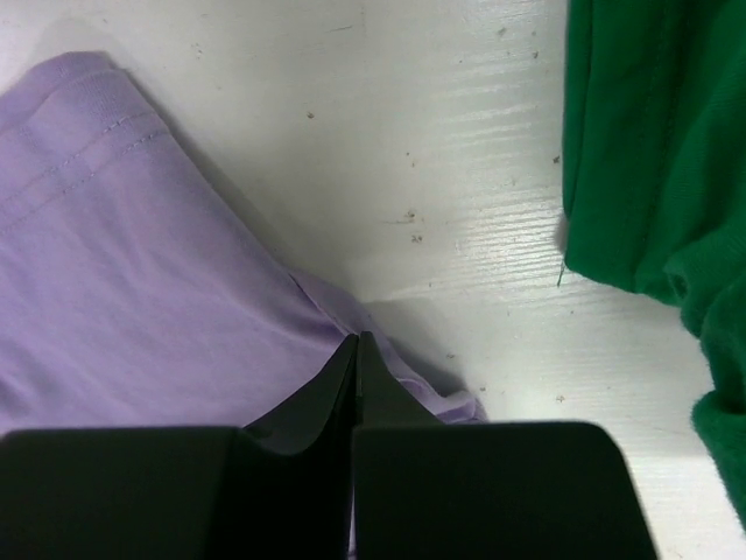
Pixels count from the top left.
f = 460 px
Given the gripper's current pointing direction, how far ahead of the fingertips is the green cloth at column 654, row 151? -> Roughly 1.8 cm.
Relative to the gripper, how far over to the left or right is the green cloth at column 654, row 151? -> Just about 7.6 cm right.
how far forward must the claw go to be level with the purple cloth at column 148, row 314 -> Still 1.4 cm.
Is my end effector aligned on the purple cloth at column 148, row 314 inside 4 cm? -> Nope.
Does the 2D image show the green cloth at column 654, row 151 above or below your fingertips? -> In the 2D image, the green cloth at column 654, row 151 is above the fingertips.
